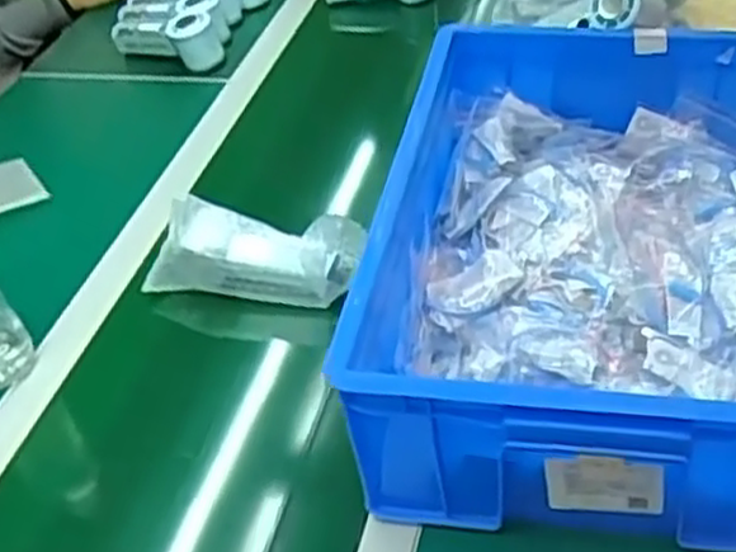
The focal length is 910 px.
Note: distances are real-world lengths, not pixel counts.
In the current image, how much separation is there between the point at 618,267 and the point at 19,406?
0.541 meters

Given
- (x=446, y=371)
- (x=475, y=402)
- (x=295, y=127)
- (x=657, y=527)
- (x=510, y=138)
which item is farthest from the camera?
(x=295, y=127)

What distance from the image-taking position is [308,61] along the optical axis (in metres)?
1.423

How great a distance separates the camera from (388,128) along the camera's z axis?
5.103 ft

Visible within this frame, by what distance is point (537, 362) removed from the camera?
0.687m

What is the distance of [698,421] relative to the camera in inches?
20.46

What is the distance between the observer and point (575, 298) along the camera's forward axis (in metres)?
0.732

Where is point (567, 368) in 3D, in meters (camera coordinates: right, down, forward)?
(0.151, 0.070, 0.671)

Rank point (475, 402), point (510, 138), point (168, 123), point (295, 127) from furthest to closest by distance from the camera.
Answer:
point (295, 127) → point (168, 123) → point (510, 138) → point (475, 402)

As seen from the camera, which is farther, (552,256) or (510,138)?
(510,138)

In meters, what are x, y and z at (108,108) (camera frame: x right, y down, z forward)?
(-0.344, -0.225, 1.274)

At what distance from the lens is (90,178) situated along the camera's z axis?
1396mm

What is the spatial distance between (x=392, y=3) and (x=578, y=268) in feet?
2.193

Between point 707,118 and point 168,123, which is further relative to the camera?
point 168,123

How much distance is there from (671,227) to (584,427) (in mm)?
300

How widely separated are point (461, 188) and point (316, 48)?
0.645 meters

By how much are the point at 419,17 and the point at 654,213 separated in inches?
24.31

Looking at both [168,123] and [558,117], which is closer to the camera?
[558,117]

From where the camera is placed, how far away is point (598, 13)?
86.8cm

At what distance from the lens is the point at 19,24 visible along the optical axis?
136.7 cm

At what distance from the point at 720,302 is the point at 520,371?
176mm

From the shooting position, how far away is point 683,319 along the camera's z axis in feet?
2.276

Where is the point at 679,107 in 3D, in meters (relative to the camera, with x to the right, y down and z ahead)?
(0.307, -0.167, 0.863)
